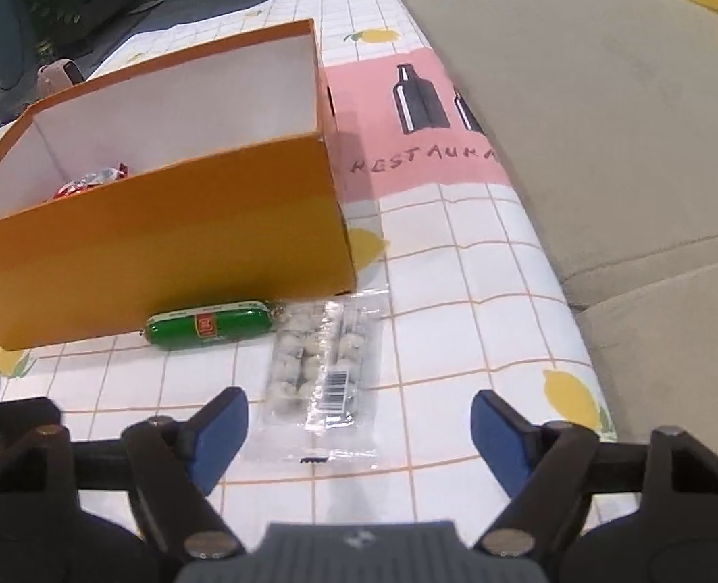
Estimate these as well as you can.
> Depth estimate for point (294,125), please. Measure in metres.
0.451 metres
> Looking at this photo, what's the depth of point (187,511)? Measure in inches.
2.5 inches
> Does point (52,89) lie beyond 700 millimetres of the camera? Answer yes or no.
yes
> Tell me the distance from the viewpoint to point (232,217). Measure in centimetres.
26.6 centimetres
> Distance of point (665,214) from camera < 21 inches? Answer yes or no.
yes
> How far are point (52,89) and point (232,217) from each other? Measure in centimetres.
209.8 centimetres
